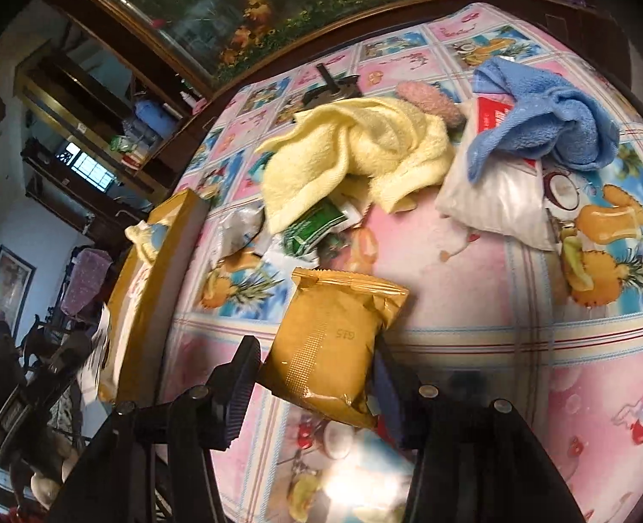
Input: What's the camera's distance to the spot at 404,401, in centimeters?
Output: 6.8 centimeters
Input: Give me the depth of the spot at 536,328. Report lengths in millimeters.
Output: 95 millimeters
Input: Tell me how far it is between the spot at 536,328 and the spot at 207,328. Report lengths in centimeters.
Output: 24.8 centimeters
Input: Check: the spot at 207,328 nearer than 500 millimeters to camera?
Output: yep
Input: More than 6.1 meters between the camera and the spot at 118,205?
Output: nope
